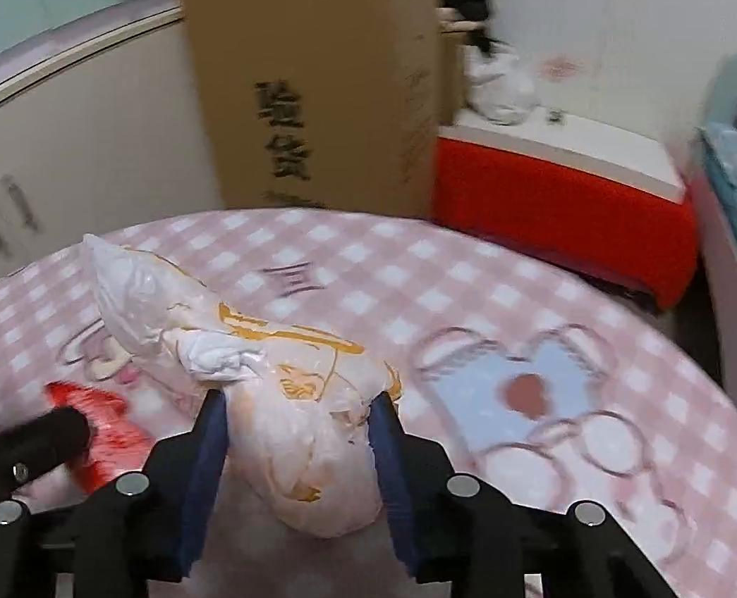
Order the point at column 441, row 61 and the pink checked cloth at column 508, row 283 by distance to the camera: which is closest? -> The pink checked cloth at column 508, row 283.
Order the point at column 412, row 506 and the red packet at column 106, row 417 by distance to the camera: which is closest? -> The point at column 412, row 506.
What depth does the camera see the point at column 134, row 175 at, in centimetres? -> 76.3 centimetres or so.
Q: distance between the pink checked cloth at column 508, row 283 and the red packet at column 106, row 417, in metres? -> Approximately 0.181 metres.
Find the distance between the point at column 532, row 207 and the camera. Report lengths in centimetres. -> Approximately 104.7 centimetres.
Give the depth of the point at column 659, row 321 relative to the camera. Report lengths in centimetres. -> Roughly 102.5 centimetres.
